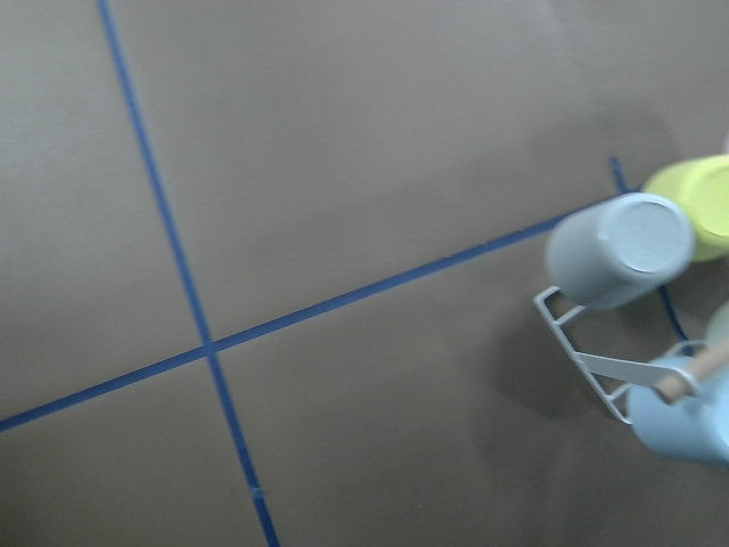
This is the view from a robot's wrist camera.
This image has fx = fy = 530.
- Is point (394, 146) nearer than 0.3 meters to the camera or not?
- no
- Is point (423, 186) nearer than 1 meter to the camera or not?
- yes
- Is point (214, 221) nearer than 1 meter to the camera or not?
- yes
